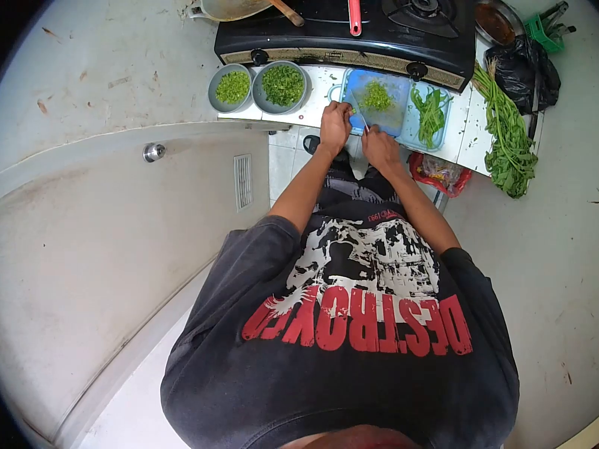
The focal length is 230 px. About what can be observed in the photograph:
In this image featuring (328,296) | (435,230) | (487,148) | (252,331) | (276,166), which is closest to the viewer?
(252,331)

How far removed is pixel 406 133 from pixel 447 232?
329mm

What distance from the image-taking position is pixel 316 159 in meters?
0.472

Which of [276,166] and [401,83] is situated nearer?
[401,83]

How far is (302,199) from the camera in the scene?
0.415 metres

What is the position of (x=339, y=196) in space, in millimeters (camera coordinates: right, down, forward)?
(102, -72, 575)

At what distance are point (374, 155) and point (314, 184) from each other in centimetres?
18.9

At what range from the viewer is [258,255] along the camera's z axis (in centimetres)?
32.2

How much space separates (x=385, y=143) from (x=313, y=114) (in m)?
0.236

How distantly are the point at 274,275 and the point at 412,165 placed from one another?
1045 mm

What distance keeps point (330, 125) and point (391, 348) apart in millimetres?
478

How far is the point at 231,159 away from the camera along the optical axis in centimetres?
113.9

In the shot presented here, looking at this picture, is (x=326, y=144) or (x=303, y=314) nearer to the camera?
(x=303, y=314)

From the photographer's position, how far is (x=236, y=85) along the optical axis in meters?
0.609

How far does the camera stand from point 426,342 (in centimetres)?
19.5

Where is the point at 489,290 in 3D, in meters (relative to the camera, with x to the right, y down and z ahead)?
(0.310, 0.107, 0.271)

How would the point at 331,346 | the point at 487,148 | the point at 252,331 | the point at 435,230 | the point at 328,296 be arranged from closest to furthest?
the point at 331,346
the point at 252,331
the point at 328,296
the point at 435,230
the point at 487,148

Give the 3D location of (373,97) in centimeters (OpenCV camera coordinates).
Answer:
(18.7, -33.9, 51.9)

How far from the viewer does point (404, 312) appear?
237 mm

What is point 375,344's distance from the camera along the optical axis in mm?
198

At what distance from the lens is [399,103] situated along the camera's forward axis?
1.673 feet

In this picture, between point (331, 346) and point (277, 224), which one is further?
point (277, 224)

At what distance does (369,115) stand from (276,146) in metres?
1.080
